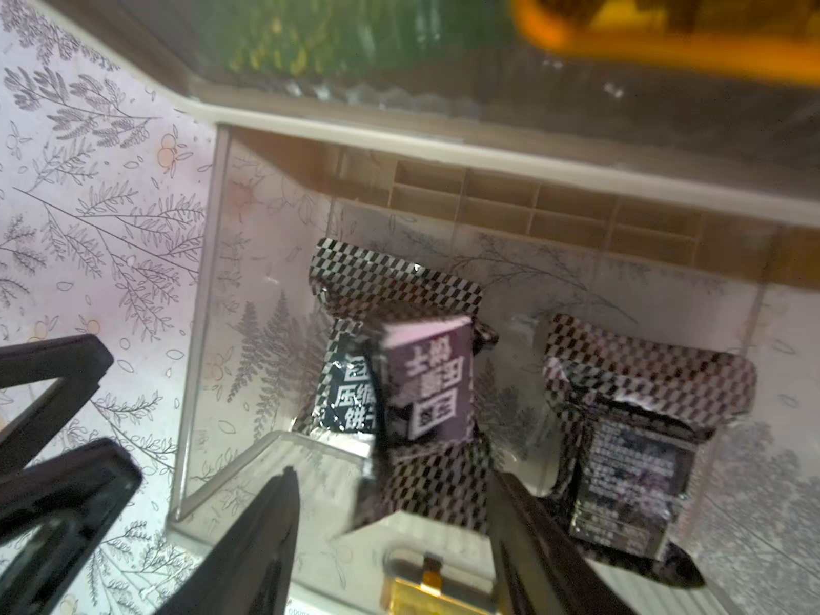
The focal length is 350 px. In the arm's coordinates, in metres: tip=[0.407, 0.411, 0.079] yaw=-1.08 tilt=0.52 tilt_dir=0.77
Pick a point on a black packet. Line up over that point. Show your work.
Black packet: at (429, 372)
Going straight down, the gripper lands at: (413, 423)
Error right in the picture ≈ 0.009 m
Error up in the picture ≈ 0.030 m
Picture right, in the arm's axes = (cos(yaw), sin(yaw)) = (cos(-1.08), sin(-1.08)) = (0.471, -0.882)
Picture up, in the arm's axes = (-sin(yaw), cos(yaw)) = (0.882, 0.471)
Move = error right × picture right + error up × picture up = 0.009 × (0.471, -0.882) + 0.030 × (0.882, 0.471) = (0.031, 0.006) m
New position = tip + move = (0.407, 0.411) + (0.031, 0.006) = (0.438, 0.417) m
Length of the move = √(0.031² + 0.006²) = 0.032 m
Lined up to begin with (within 0.02 m)? 0.032 ≥ 0.02, so no
